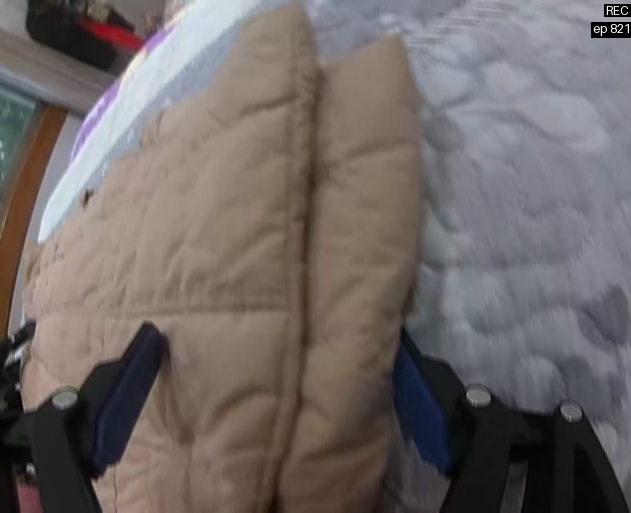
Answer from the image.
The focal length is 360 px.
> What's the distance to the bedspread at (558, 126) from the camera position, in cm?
8.8 centimetres
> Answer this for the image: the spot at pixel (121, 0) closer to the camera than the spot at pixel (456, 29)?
no
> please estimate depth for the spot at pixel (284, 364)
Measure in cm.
9.6 centimetres
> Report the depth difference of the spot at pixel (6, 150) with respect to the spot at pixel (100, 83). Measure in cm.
-29.0 centimetres
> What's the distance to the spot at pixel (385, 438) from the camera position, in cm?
9.4 centimetres
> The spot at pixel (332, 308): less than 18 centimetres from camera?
yes
